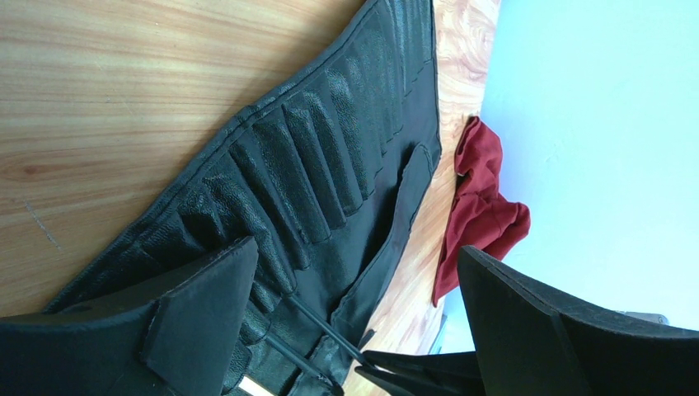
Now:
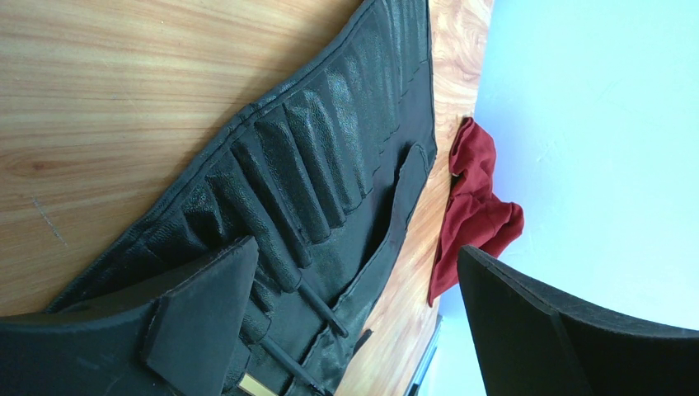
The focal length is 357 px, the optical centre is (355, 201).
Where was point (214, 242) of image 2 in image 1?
[212, 243]
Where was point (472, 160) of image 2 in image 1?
[478, 159]
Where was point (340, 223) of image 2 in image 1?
[340, 224]
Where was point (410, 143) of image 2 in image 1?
[413, 144]
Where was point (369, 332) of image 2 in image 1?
[372, 332]
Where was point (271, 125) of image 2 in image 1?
[270, 127]
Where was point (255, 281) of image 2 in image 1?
[255, 283]
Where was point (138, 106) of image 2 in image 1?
[133, 109]
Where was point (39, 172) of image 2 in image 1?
[31, 176]
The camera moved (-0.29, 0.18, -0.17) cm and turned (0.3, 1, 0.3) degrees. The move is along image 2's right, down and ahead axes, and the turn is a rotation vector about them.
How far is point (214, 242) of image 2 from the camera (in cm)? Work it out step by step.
Match in image 1: (212, 243)
Lens distortion: small
Corrected for the turn = (212, 243) rotated by (-0.3, -1, -0.3) degrees = (205, 246)
Shift in x = 205 - 214 = -9 px, too small to triangulate
Depth by eye: about 12.9 cm
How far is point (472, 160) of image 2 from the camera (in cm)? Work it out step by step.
Match in image 1: (478, 159)
Lens distortion: small
Corrected for the turn = (478, 159) rotated by (-0.3, -1, -0.3) degrees = (471, 161)
Shift in x = 471 - 472 = -1 px, too small to triangulate
Depth by eye: about 54.5 cm
